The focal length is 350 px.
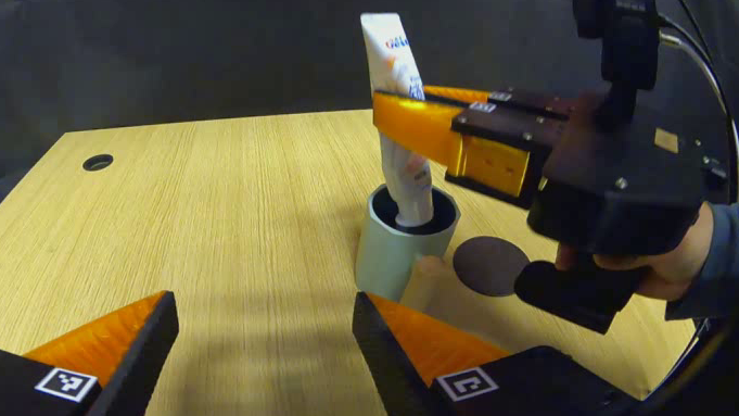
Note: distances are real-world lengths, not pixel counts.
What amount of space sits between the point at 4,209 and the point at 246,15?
1.805 feet

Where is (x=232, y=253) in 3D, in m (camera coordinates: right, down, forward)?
(-0.138, 0.058, 0.337)

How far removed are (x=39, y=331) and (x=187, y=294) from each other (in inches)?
6.63

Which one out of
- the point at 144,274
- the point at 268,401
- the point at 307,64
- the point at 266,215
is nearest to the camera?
the point at 268,401

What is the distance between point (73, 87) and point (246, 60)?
1.154ft

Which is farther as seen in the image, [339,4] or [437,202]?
[339,4]

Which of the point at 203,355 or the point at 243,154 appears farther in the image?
the point at 243,154

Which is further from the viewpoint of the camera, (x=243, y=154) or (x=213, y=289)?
(x=243, y=154)

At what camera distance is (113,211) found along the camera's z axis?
0.354 metres

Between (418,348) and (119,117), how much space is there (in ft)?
2.224

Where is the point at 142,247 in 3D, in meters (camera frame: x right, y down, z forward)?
(-0.242, 0.060, 0.318)

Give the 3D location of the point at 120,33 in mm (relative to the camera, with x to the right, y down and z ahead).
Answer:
(-403, -327, 391)

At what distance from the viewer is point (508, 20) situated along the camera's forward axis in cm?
61.6

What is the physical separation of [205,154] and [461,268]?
411mm

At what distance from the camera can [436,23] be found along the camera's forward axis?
57.7 cm

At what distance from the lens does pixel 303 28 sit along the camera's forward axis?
50.8cm

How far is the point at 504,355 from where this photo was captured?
10.6cm

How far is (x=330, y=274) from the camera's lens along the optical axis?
0.341 metres

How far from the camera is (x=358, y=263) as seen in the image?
0.320 metres

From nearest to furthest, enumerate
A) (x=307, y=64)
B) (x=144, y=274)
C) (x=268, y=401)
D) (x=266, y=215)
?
(x=268, y=401) < (x=144, y=274) < (x=266, y=215) < (x=307, y=64)

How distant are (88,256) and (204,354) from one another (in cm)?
20.0

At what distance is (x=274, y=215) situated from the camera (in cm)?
39.8

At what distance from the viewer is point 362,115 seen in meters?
0.642
